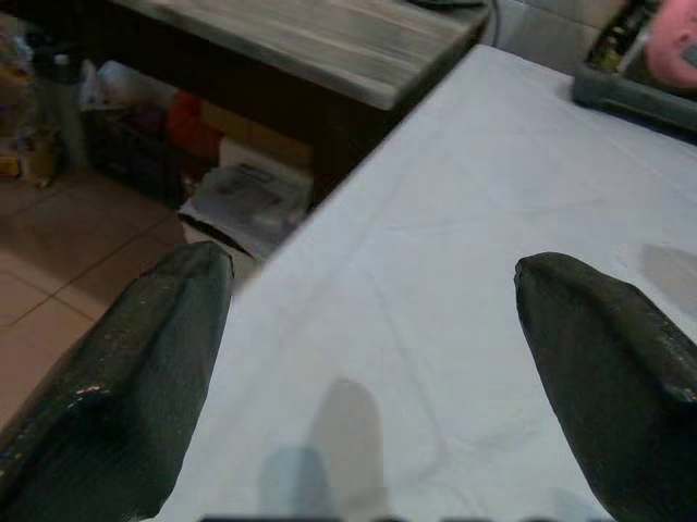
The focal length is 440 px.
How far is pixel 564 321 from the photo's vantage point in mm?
81

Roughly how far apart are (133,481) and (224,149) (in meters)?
1.087

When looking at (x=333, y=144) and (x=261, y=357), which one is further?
(x=333, y=144)

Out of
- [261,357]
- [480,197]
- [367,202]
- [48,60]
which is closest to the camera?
[261,357]

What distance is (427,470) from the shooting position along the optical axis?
0.138 m

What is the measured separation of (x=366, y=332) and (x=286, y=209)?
80.8cm

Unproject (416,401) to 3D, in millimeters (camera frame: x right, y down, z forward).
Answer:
(23, 52, 156)

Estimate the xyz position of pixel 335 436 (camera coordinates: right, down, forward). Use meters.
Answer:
(-0.005, 0.057, 0.139)

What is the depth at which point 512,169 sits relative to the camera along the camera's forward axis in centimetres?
33.0

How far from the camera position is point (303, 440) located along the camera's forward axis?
0.136m

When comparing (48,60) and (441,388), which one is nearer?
(441,388)

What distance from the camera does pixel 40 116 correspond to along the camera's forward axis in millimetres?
1134

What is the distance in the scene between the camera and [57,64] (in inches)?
43.45

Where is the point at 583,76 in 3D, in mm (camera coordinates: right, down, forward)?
(260, -200, 497)

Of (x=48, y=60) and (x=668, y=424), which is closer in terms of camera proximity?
(x=668, y=424)

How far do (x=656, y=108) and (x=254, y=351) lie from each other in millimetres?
532

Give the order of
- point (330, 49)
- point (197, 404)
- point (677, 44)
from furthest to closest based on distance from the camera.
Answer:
1. point (677, 44)
2. point (330, 49)
3. point (197, 404)

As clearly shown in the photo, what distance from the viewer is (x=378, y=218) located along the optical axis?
23.8cm

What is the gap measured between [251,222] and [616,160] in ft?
2.236

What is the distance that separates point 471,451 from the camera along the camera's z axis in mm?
147

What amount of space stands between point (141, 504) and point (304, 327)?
106 mm

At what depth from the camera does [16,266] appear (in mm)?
1010
